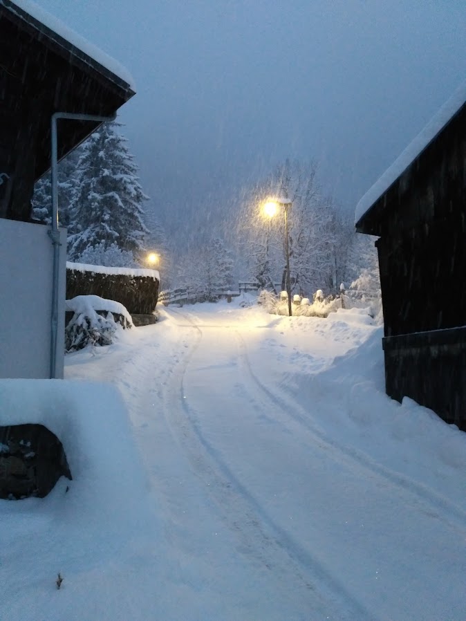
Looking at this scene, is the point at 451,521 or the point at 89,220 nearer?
the point at 451,521

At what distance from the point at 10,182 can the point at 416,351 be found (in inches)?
260

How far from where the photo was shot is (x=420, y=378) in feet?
19.6

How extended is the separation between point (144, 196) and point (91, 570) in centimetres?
2970

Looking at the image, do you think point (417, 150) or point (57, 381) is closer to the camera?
point (57, 381)

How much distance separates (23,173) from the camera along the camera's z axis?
632 cm

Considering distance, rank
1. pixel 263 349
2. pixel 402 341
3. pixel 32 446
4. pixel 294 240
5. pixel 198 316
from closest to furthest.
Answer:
1. pixel 32 446
2. pixel 402 341
3. pixel 263 349
4. pixel 198 316
5. pixel 294 240

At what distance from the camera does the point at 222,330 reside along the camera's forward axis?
1744 cm

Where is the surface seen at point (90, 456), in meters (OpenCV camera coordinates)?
(-1.08, 1.10, 3.11)

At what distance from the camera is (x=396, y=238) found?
701 centimetres

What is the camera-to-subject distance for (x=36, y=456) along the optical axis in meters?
3.17

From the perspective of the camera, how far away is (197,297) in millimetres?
41844

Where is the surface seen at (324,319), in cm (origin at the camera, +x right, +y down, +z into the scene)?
(345, 35, 1552)

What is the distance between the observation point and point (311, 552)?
3.08m

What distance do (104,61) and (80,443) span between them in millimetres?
5830

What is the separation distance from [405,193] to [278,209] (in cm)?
2595

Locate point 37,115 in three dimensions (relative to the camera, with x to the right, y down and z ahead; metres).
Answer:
(-3.06, -3.06, 6.47)

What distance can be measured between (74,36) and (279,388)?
6.69m

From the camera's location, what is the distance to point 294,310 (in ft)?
73.2

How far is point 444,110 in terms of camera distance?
566cm

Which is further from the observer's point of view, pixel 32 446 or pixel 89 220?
pixel 89 220

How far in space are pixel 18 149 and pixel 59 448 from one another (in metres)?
5.05

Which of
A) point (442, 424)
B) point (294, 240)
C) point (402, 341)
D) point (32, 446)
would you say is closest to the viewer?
point (32, 446)
